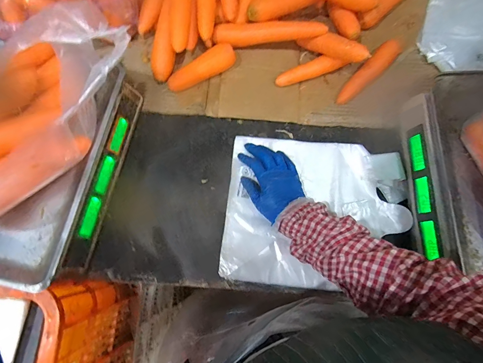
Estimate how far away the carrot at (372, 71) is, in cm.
52.5
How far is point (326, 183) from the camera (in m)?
0.462
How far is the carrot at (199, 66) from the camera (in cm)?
52.4
